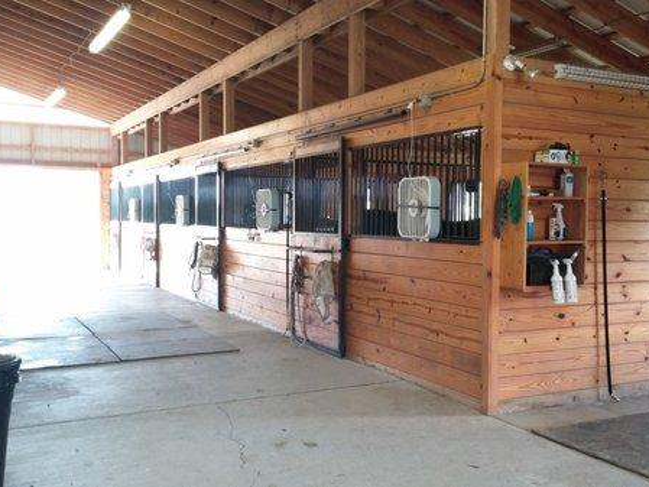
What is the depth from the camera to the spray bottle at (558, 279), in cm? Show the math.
Edges: (555, 259), (559, 304)
Actual span across the view ~ 27.4 cm
Span in pixels = sqrt((559 - 555)**2 + (304 - 259)**2) = 45 px
Focal length ~ 690 px
Depth = focal length * actual span / span in pixels = 690 * 27.4 / 45 = 420.1 cm
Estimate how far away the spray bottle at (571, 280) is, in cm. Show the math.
Edges: (572, 254), (572, 303)
Actual span across the view ~ 29.7 cm
Span in pixels = 303 - 254 = 49 px
Depth = focal length * actual span / span in pixels = 690 * 29.7 / 49 = 418.2 cm
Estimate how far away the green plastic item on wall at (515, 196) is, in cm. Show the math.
Edges: (515, 175), (515, 223)
Actual span across the view ~ 28.5 cm
Span in pixels = 223 - 175 = 48 px
Depth = focal length * actual span / span in pixels = 690 * 28.5 / 48 = 409.7 cm
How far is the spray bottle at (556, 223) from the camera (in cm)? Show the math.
Edges: (557, 202), (557, 240)
Actual span across the view ~ 24.2 cm
Span in pixels = 240 - 202 = 38 px
Depth = focal length * actual span / span in pixels = 690 * 24.2 / 38 = 439.4 cm
